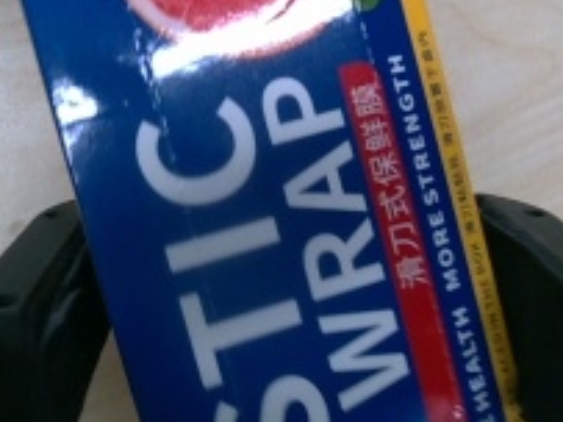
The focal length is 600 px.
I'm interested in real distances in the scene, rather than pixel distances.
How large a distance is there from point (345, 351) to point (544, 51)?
117mm

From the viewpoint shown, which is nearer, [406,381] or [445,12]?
[406,381]

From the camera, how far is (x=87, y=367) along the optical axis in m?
0.08

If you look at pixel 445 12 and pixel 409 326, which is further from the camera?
pixel 445 12

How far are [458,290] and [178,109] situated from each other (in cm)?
3.5

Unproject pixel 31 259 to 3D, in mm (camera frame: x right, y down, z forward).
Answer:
(-32, 6, 75)

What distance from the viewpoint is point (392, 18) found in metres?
0.06

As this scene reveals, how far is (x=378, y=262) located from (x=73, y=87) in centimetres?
3.5

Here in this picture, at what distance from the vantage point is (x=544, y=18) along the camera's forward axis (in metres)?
0.15

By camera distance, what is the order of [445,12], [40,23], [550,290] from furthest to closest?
1. [445,12]
2. [550,290]
3. [40,23]

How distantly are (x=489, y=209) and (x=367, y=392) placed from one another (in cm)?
4.3

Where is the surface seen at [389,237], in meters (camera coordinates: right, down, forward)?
(0.011, 0.003, 0.064)

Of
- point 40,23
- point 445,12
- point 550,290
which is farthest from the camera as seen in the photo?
point 445,12

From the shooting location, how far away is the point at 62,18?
5.6 cm

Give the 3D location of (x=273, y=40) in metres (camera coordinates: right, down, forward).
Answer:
(-0.001, -0.017, 0.061)

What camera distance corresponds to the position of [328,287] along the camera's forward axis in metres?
0.06

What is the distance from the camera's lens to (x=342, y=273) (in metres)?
0.06

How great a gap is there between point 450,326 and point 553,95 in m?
0.10

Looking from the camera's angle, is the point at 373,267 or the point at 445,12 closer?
the point at 373,267

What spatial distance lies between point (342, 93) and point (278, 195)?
0.041 feet

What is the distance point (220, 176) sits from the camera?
0.06 m

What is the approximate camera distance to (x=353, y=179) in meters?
0.06

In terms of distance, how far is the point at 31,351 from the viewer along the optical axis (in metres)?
0.07
